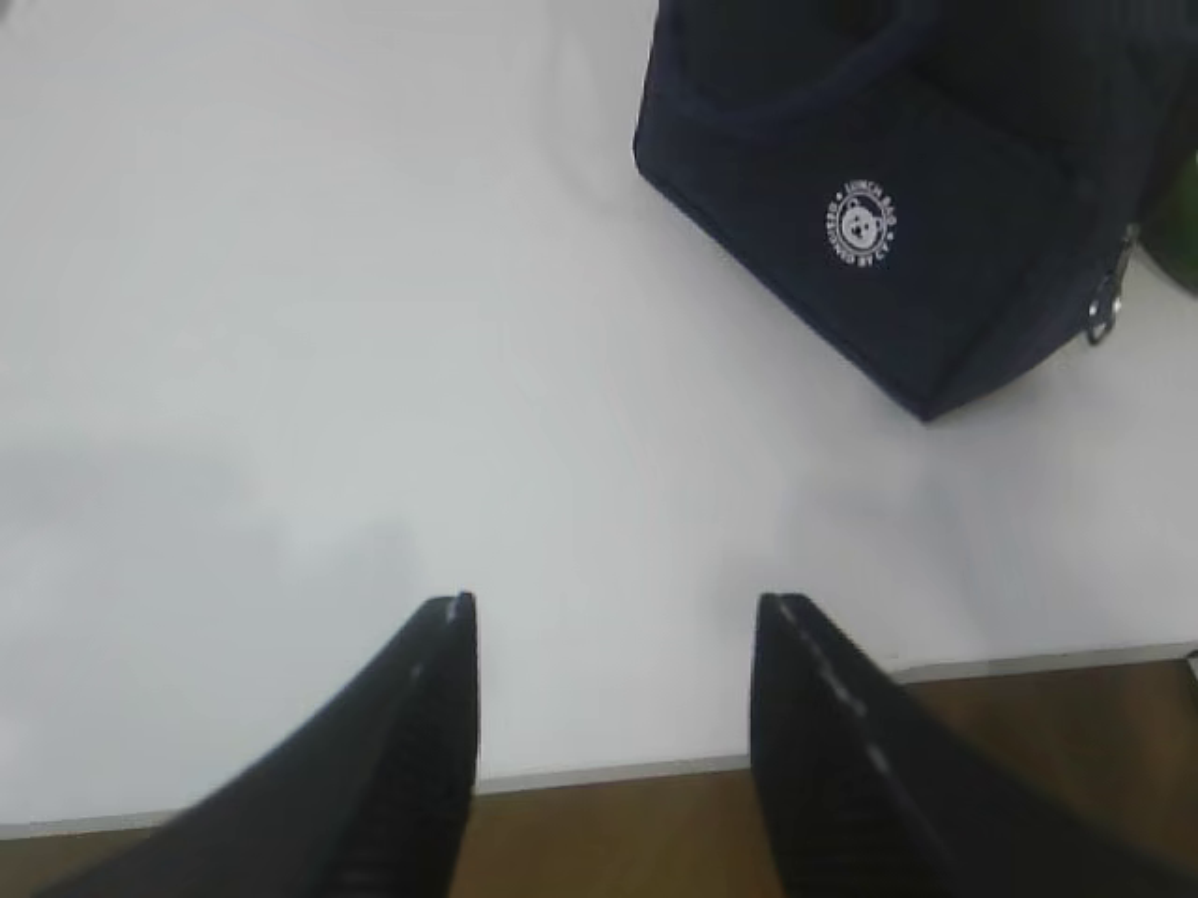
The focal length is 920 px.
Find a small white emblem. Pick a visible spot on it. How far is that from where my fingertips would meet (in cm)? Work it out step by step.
Where the fingertips would meet: at (621, 670), depth ~ 12.0 cm
Small white emblem: at (863, 219), depth ~ 34.1 cm
Ahead = object depth - fingertip depth = 34.1 - 12.0 = 22.1 cm
Right of the fingertips ~ 9.4 cm
Down from the fingertips ~ -10.8 cm
Straight-line distance = sqrt(ahead**2 + right**2 + down**2) = sqrt(22.1**2 + 9.4**2 + (-10.8)**2) = 26.3 cm
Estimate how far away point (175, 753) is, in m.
0.282
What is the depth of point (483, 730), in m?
0.292
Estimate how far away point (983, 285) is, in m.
0.317
